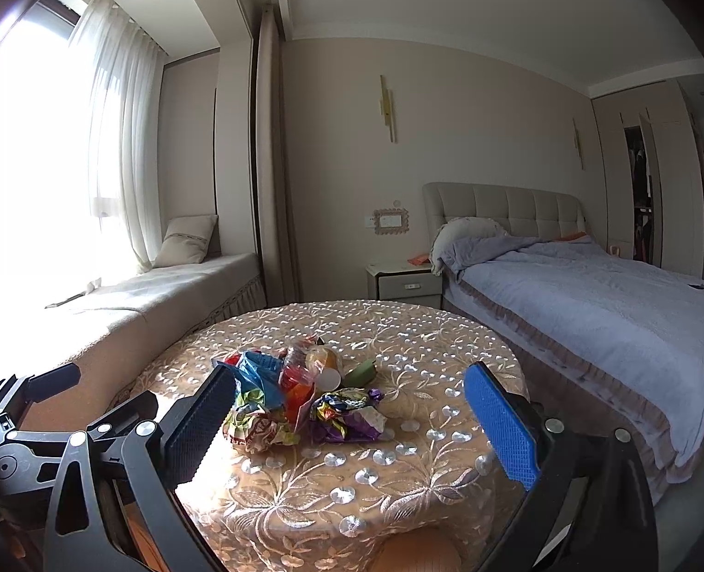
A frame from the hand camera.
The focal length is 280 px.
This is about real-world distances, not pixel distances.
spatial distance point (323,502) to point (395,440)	12.0 cm
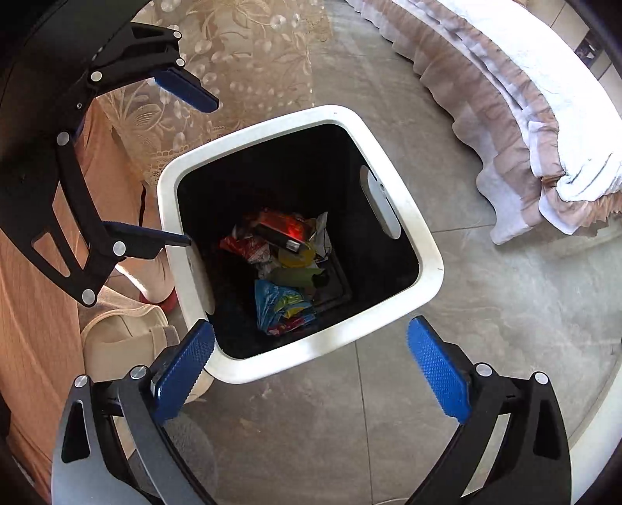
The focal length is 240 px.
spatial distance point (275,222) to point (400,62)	88.0 cm
